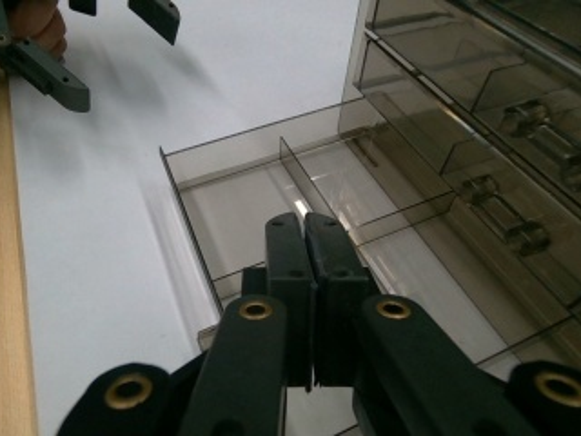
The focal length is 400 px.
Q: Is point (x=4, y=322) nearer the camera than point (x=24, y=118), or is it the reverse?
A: point (x=4, y=322)
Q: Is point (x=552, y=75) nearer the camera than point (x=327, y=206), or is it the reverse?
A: point (x=552, y=75)
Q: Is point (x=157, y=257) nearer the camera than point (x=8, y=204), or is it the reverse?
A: point (x=157, y=257)
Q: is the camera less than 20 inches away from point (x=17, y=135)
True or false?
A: true
